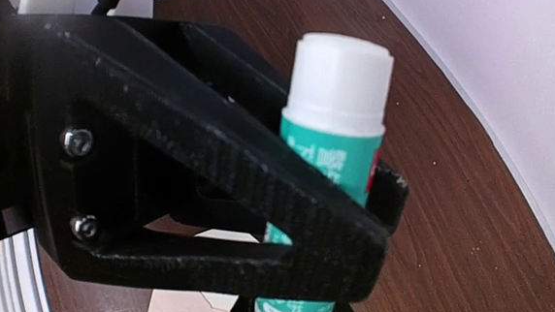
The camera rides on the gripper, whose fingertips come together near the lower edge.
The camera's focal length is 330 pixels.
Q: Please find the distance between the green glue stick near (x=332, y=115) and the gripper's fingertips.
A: 0.069 m
